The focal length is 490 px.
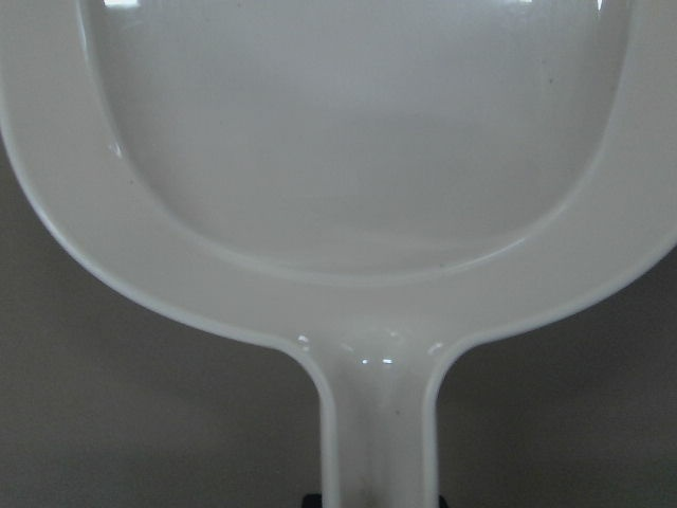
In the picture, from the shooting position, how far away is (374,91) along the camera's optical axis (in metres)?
0.186

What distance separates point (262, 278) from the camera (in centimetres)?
17.8

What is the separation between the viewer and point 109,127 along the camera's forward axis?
18.1cm

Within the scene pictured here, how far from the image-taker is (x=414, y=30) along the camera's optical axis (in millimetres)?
184

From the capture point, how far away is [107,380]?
232 mm

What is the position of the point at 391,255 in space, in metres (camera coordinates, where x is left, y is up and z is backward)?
(-0.020, 0.001, -0.186)

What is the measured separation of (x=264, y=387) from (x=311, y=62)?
145 mm

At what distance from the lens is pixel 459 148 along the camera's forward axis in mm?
187

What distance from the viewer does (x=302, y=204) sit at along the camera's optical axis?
0.615ft

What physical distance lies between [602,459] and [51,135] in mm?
273

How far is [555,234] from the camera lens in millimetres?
176

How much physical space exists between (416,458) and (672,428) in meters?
0.178

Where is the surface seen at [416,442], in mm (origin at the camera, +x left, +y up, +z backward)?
(-21, -51, -135)

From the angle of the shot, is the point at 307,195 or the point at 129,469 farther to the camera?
the point at 129,469

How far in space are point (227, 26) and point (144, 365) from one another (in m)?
0.154

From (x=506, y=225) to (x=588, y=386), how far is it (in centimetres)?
10.4

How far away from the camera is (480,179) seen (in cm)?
18.7

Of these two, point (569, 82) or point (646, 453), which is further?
point (646, 453)

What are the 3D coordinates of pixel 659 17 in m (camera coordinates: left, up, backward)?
(-0.112, 0.083, -0.170)

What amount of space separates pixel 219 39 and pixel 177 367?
0.145 m

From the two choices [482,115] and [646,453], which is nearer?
[482,115]
